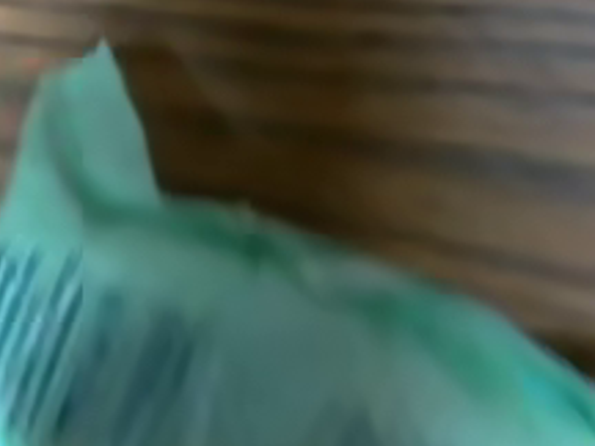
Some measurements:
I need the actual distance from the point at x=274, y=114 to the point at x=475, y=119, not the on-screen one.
23 mm
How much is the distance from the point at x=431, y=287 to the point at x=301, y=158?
22 mm
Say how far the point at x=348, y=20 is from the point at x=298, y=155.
16 mm
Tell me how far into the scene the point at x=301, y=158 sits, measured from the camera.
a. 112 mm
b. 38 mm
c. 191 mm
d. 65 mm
a
